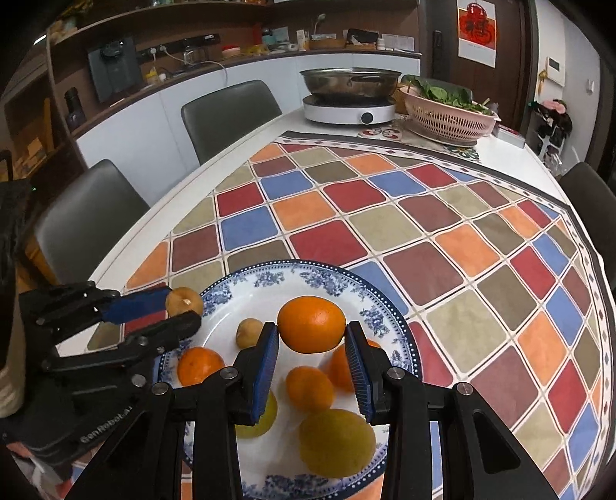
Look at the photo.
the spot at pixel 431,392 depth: 6.5 cm
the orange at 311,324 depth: 10.6 cm
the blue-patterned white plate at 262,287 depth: 22.1 cm
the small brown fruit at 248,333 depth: 17.3 cm
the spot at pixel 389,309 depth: 18.8 cm
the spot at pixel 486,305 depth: 18.9 cm
